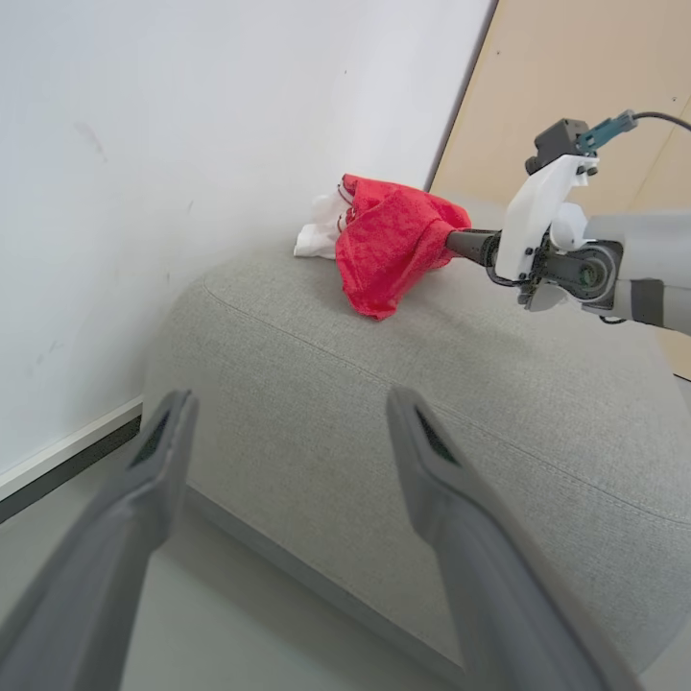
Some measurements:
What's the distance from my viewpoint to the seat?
381 mm
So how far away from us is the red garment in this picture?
442 mm
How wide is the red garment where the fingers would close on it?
110 mm
